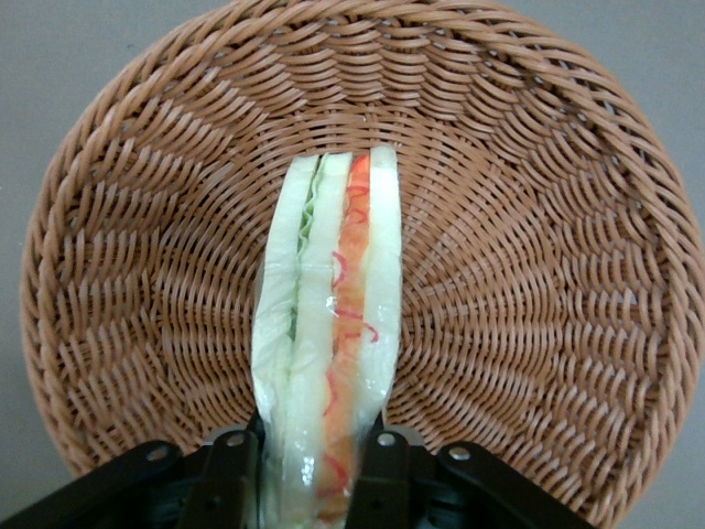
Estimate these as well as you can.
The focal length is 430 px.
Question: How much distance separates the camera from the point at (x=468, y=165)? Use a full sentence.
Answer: The estimated depth of the point at (x=468, y=165) from the camera is 208 mm.

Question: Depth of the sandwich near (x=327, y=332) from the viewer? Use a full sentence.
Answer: Measured from the camera, the sandwich near (x=327, y=332) is 139 mm away.

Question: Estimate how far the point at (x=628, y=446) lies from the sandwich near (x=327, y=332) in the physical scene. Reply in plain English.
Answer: Straight-line distance, the sandwich near (x=327, y=332) to the point at (x=628, y=446): 157 mm.

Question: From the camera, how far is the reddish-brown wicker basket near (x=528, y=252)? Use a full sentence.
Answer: Measured from the camera, the reddish-brown wicker basket near (x=528, y=252) is 214 mm away.

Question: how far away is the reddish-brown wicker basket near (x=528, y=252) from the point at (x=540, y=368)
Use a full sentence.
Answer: In the real scene, the point at (x=540, y=368) and the reddish-brown wicker basket near (x=528, y=252) are separated by 64 mm, point to point.

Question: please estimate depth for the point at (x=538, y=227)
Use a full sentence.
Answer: In camera coordinates, the point at (x=538, y=227) has a depth of 213 mm.

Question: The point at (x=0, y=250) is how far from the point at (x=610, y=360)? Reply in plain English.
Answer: Straight-line distance, the point at (x=610, y=360) to the point at (x=0, y=250): 323 mm.

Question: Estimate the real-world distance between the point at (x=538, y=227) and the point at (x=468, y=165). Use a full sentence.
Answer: The Euclidean distance from the point at (x=538, y=227) to the point at (x=468, y=165) measures 47 mm.

